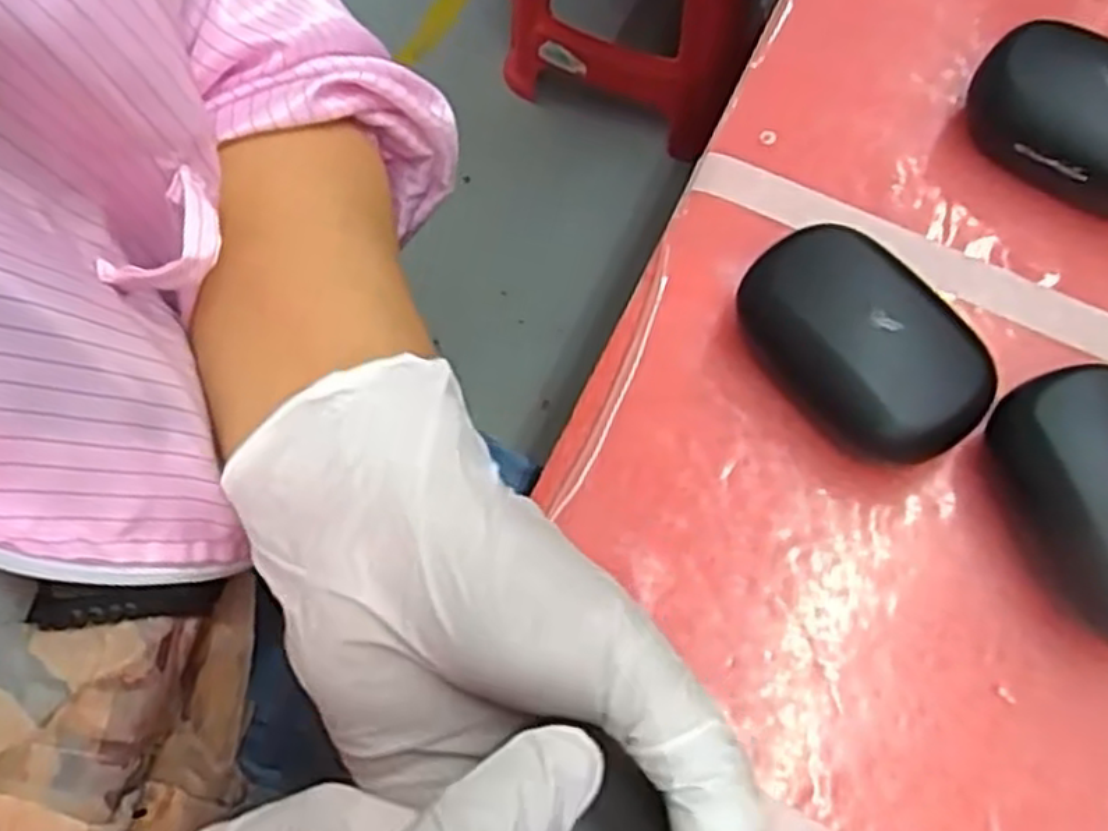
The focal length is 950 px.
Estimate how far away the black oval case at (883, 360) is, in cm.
31.4
